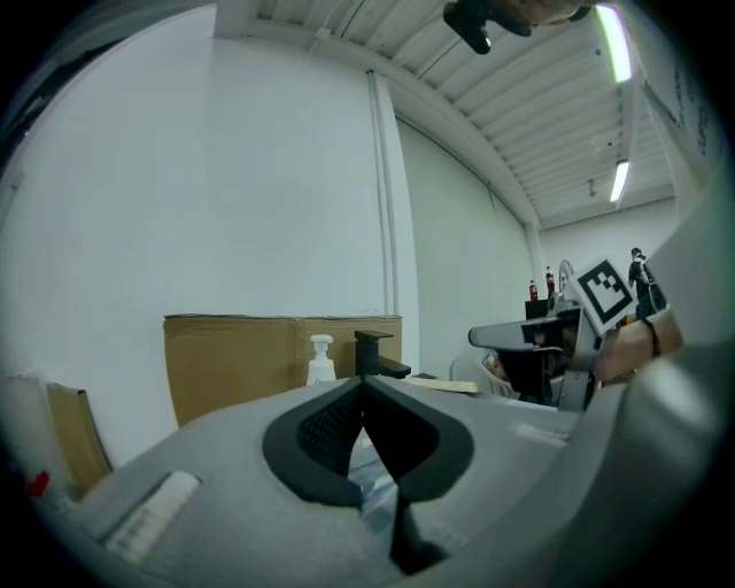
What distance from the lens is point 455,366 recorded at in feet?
2.272

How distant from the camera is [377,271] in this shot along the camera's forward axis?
1.796ft

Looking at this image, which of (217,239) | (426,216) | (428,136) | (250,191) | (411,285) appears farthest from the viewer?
(428,136)

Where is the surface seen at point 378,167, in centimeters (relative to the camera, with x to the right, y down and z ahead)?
(5.2, -51.4, 61.7)

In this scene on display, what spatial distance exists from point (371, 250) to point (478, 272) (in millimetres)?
1208

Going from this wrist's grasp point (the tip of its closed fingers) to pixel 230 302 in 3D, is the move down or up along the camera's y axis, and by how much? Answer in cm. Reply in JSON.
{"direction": "up", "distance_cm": 3.0}

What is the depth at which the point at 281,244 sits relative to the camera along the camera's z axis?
41.5 centimetres

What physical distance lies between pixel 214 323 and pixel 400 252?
554 millimetres

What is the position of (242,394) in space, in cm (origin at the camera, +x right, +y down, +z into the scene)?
(-26.8, 22.3, 30.0)

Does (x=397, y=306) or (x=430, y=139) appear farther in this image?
(x=430, y=139)

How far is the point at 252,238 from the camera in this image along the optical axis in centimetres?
37.8

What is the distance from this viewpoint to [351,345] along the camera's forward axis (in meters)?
0.435

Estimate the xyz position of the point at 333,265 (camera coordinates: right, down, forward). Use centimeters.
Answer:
(-9.0, -7.5, 47.7)

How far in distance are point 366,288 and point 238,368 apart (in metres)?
0.391

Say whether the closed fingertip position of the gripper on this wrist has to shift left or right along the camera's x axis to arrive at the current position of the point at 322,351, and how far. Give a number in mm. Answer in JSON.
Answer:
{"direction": "left", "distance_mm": 88}

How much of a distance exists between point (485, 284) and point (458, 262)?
17.61 inches

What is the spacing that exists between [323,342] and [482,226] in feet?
6.214

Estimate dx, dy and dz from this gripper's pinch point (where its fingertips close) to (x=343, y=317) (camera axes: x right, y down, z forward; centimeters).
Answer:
(-6.4, 1.0, 32.7)

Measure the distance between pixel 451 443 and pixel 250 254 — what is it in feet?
1.556

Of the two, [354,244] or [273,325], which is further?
[354,244]

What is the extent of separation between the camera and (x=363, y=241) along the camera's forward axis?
53.7cm

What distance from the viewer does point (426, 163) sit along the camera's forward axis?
45.10 inches

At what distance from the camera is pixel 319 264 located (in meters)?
0.458

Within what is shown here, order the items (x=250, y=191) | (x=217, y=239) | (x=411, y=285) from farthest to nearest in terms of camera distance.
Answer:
(x=411, y=285), (x=250, y=191), (x=217, y=239)

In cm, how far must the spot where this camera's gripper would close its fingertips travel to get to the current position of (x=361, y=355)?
27.9

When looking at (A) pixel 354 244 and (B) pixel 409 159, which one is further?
(B) pixel 409 159

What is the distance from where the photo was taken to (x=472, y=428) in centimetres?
4.7
